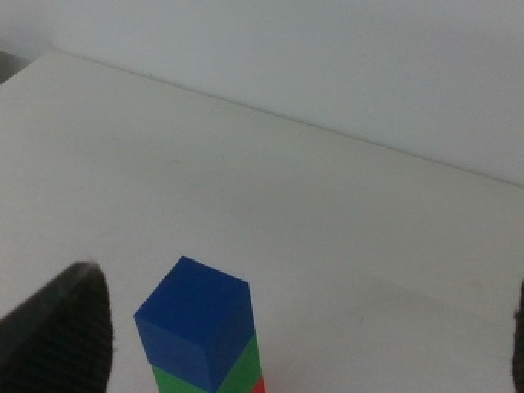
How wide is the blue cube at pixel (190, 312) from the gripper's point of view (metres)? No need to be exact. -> About 0.06 m
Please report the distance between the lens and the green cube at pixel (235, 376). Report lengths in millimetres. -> About 416 mm
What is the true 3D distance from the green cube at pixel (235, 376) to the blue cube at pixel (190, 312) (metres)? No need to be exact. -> About 0.06 m
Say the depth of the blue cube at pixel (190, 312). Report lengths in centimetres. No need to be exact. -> About 39 cm
